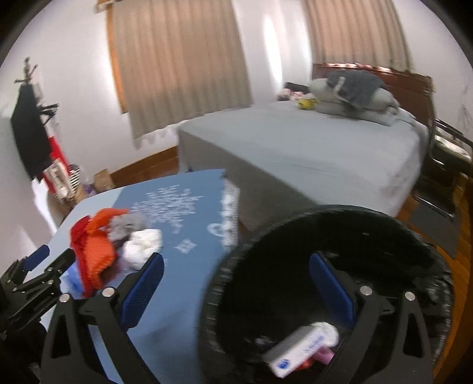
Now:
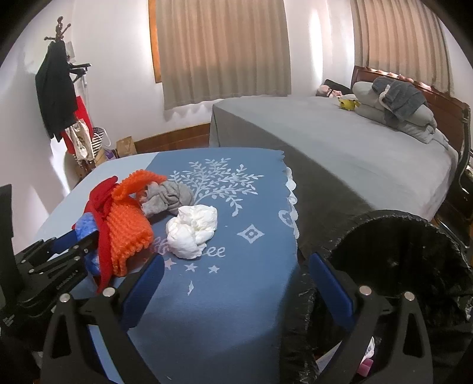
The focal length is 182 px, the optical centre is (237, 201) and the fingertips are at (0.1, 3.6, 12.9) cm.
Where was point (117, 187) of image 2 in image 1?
[89, 223]
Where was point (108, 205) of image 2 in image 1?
[84, 238]
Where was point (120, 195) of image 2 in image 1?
[92, 229]
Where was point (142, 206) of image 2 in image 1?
[108, 235]
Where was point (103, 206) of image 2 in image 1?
[81, 240]
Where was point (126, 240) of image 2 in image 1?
[97, 261]
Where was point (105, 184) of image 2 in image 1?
[81, 222]
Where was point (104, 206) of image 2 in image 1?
[81, 239]
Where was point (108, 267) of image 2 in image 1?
[88, 283]
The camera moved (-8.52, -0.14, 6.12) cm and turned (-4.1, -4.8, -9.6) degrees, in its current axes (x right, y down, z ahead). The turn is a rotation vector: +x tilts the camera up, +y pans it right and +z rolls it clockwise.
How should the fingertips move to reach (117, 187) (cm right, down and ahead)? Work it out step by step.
Match in image 1: (89, 223)
Lens distortion: too large to triangulate
Depth ≈ 20.7 cm
Right of the camera ≈ -16.2 cm
Down from the camera ≈ -1.8 cm
Offset = (right, down, depth) - fingertips = (-16.2, -1.8, 20.7) - (0.1, 3.6, 12.9) = (-16.3, -5.4, 7.8) cm
Is that point where the fingertips would close? no
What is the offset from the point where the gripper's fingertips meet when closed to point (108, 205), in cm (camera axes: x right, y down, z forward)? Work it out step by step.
Match in image 1: (84, 238)
Lens distortion: too large to triangulate
Depth ≈ 20.6 cm
Right of the camera ≈ -17.8 cm
Down from the camera ≈ 0.6 cm
Offset = (right, down, depth) - fingertips = (-17.8, 0.6, 20.6) - (0.1, 3.6, 12.9) = (-17.9, -3.0, 7.7) cm
Is that point where the fingertips would close? no
